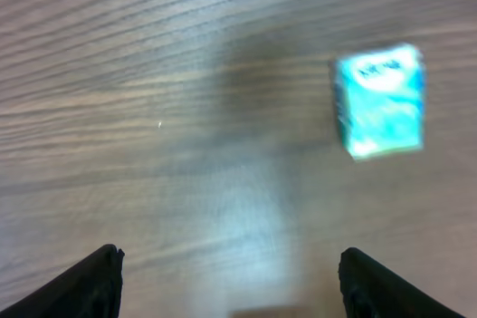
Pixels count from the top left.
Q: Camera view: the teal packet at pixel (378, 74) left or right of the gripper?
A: Going by the photo, right.
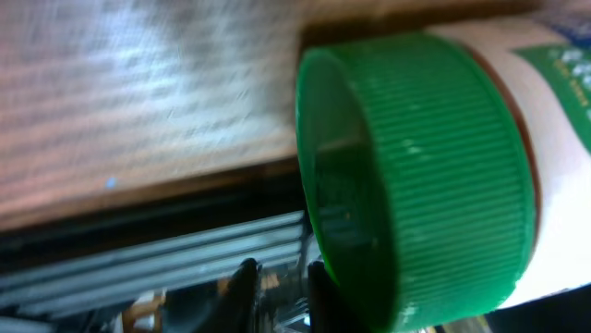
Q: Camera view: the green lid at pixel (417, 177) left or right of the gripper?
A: Going by the photo, right.
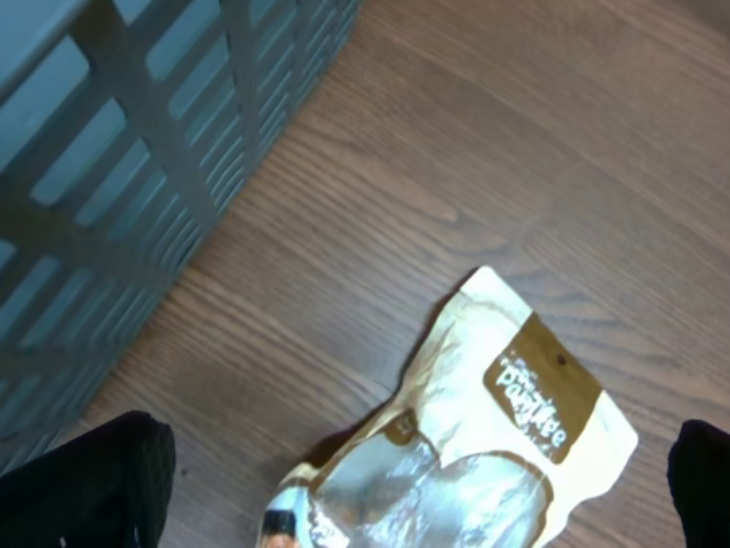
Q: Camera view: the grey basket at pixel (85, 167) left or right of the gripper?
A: Going by the photo, left.
